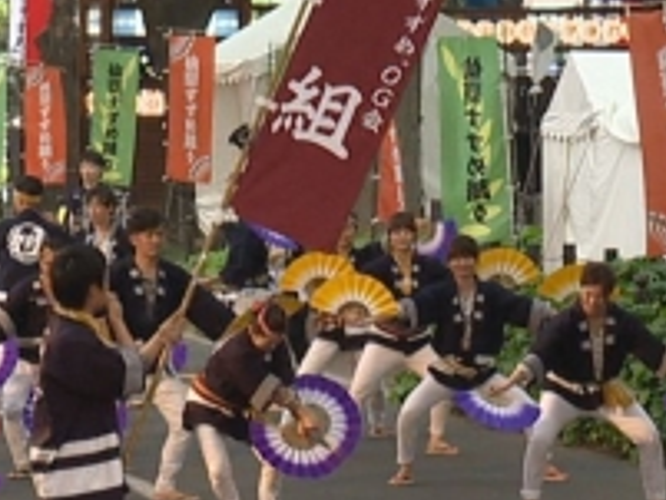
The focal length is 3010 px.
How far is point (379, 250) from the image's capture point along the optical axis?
21046mm

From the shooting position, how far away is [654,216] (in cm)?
2361

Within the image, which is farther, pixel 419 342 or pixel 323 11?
pixel 419 342

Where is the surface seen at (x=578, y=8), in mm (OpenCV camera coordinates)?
(3153, -3110, 38751)

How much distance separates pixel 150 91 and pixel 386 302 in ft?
75.5

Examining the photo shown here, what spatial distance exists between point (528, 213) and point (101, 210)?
55.4 ft

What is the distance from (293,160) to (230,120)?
863 inches

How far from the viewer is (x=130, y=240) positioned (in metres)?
17.9

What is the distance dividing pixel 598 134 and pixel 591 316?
1316cm

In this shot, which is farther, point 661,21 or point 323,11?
point 661,21

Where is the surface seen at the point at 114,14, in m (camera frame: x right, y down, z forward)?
(-3.20, -3.44, 44.16)

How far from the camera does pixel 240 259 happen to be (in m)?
23.4

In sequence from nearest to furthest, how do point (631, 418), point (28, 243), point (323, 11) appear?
point (323, 11) → point (631, 418) → point (28, 243)

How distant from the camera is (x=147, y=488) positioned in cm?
1855

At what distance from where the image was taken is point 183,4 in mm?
34606

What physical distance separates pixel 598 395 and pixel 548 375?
325 mm

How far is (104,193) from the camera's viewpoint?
1978 cm

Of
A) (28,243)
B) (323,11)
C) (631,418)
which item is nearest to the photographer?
(323,11)

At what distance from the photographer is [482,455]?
2073 centimetres

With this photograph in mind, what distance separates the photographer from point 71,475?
11.2 meters

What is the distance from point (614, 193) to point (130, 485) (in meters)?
12.0

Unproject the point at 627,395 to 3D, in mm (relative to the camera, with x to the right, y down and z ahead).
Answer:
(1679, 830, 17135)
